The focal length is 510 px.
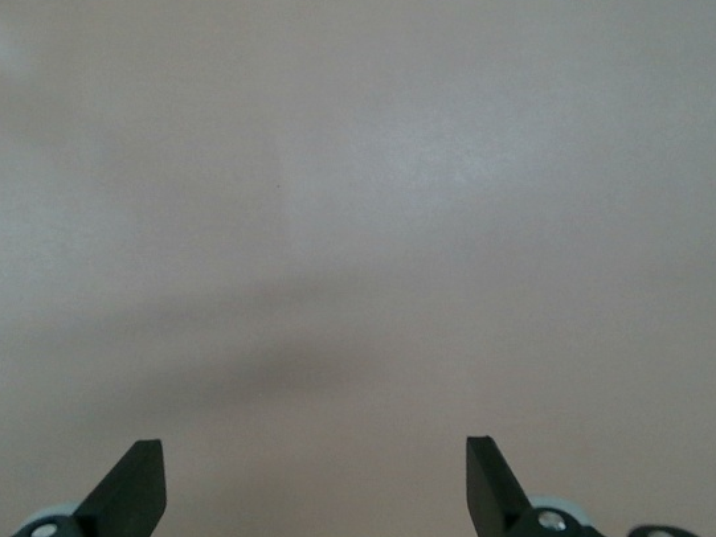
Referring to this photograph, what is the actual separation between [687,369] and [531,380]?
7.22 inches

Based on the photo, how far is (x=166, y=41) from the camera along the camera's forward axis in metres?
0.563

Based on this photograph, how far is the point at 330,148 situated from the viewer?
576mm

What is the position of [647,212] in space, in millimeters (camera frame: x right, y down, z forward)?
(330, -64, 582)

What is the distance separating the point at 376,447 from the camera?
610 mm

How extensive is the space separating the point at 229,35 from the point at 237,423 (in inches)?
17.62

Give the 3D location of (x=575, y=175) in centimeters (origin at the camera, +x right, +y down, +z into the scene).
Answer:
(24.6, -10.6, 57.9)

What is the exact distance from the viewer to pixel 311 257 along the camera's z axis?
1.930 ft

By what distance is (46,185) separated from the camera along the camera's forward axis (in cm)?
58.0

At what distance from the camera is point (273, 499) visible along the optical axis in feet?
2.021

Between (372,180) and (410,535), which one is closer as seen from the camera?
(372,180)

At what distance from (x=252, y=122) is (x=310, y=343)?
0.261 m

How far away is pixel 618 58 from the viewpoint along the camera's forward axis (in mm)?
564

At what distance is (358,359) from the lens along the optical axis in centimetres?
60.0

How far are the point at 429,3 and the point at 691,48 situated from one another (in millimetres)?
294

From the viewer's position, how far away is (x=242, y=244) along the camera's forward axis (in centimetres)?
58.7

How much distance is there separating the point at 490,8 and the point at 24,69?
1.736 ft

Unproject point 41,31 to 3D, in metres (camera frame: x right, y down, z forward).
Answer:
(-0.357, -0.268, 0.562)

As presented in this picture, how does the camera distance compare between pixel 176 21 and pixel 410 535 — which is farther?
pixel 410 535

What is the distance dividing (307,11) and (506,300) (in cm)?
39.6
